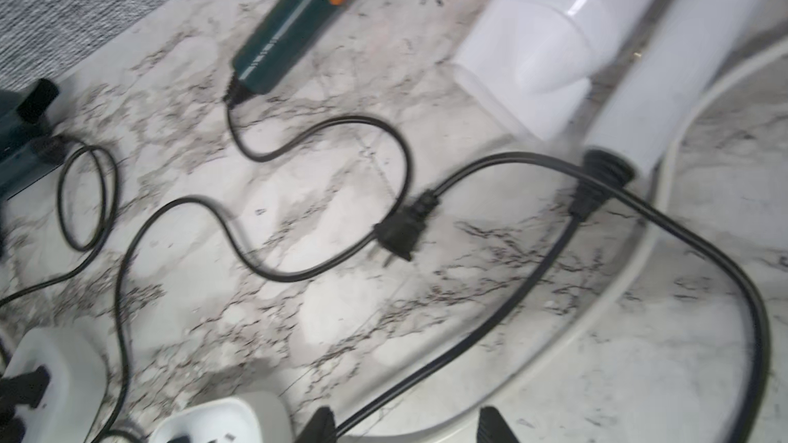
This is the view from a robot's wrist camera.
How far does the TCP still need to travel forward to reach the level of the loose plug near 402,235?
about 119 mm
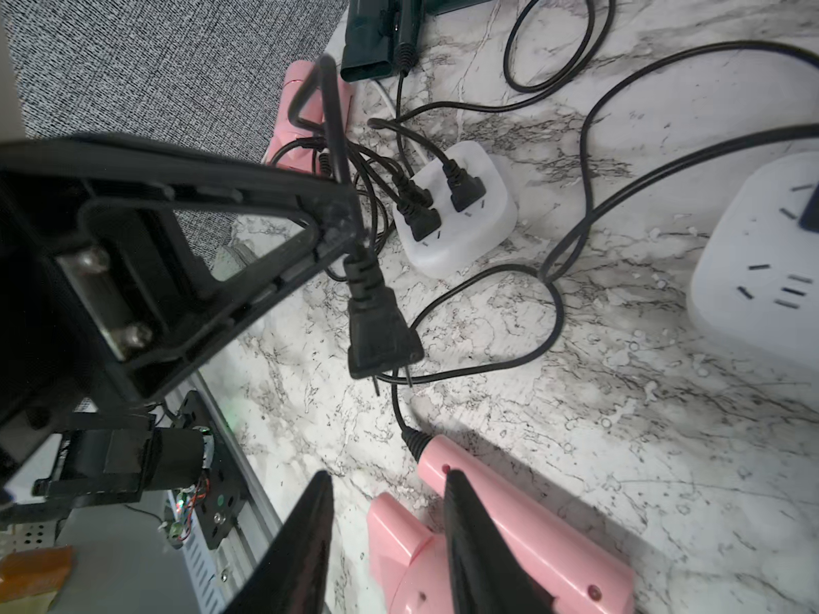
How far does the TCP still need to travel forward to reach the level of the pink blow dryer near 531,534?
about 52 mm
